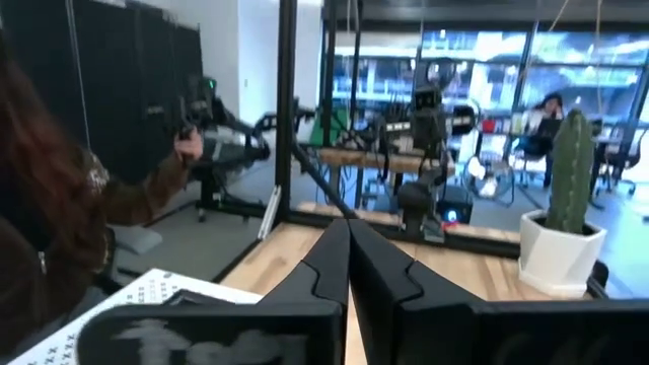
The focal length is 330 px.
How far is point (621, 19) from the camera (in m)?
3.991
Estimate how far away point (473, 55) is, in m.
4.284
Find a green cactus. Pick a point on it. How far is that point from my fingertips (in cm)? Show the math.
Where the fingertips would meet: pixel (355, 237), depth ≈ 10.9 cm
Green cactus: pixel (573, 152), depth ≈ 63.1 cm
Forward = object depth − fingertip depth = 63.1 − 10.9 = 52.2 cm
Right of the fingertips ≈ 47.4 cm
Down from the fingertips ≈ -7.3 cm
Distance = √(forward² + right² + down²) = √(52.2² + 47.4² + (-7.3)²) = 70.9 cm
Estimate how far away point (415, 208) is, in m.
0.854
